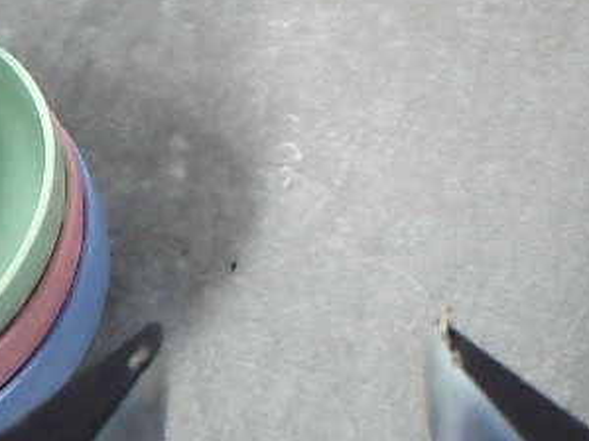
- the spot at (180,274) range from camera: 37.9 centimeters
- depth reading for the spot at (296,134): 39.9 centimeters
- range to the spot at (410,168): 38.0 centimeters
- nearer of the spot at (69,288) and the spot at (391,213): The spot at (69,288)
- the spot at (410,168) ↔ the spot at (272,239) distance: 6.7 centimeters
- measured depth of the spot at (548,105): 38.0 centimeters
